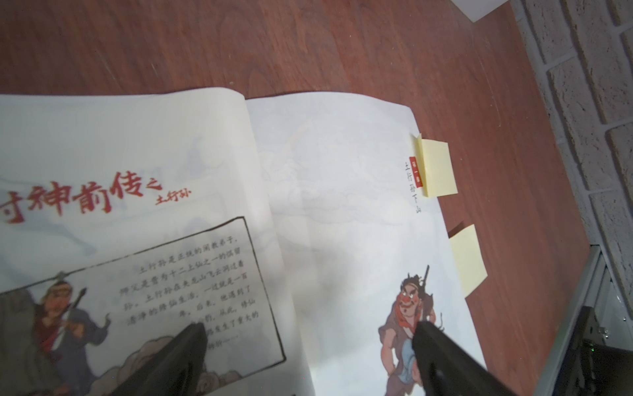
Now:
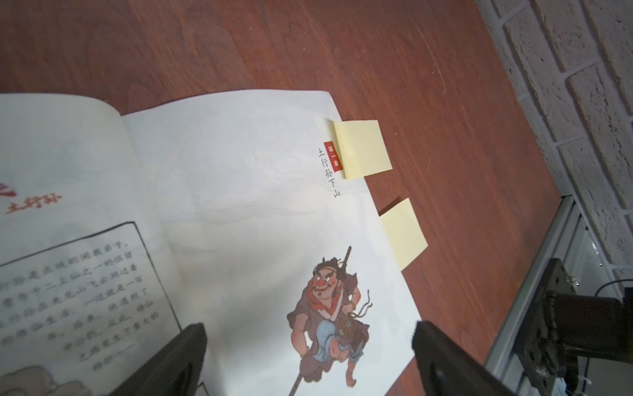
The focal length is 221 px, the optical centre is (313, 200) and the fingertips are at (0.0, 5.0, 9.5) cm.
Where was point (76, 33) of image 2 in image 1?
[211, 13]
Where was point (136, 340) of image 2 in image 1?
[239, 332]
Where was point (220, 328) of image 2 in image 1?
[316, 332]
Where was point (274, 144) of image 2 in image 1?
[370, 150]
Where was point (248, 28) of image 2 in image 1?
[348, 35]
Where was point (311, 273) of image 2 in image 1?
[399, 288]
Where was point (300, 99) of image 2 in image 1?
[390, 111]
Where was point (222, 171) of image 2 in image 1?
[328, 170]
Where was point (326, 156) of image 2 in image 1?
[410, 170]
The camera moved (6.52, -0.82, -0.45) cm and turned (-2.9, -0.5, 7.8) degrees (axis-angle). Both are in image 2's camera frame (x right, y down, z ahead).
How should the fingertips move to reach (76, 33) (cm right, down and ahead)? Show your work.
Match in image 1: (211, 13)
Lens distortion: small
With the camera's turn undone = (211, 13) rotated by (2.9, 0.5, -7.8) degrees = (183, 10)
Shift in x = 183 - 76 = 107 px
Pixels from centre = 183 - 313 = -130 px
Depth = (focal length * move right - pixels from centre * move ahead) / shift = (221 * 6.52 - (-130) * (-0.45)) / 107 = (1440.92 - 58.5) / 107 = 1382.42 / 107 = 12.9 cm
Right of the camera ≈ -13.8 cm
Down from the camera ≈ -9.2 cm
From the fingertips = (right, down, depth) - fingertips = (-13.8, -9.2, 12.9) - (0.0, 5.0, 9.5) = (-13.8, -14.2, 3.4) cm
Would the fingertips close on that exact spot? no
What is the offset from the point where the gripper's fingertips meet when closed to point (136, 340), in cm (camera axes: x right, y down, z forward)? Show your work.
Match in image 1: (239, 332)
Lens distortion: small
With the camera's turn undone = (239, 332) rotated by (2.9, 0.5, -7.8) degrees = (260, 325)
Shift in x = 260 - 136 = 124 px
Pixels from centre = 260 - 313 = -53 px
Depth = (focal length * move right - pixels from centre * move ahead) / shift = (221 * 6.52 - (-53) * (-0.45)) / 124 = (1440.92 - 23.85) / 124 = 1417.07 / 124 = 11.4 cm
Right of the camera ≈ -9.1 cm
Down from the camera ≈ 6.7 cm
From the fingertips = (right, down, depth) - fingertips = (-9.1, 6.7, 11.4) - (0.0, 5.0, 9.5) = (-9.1, 1.7, 1.9) cm
Would the fingertips close on that exact spot? no
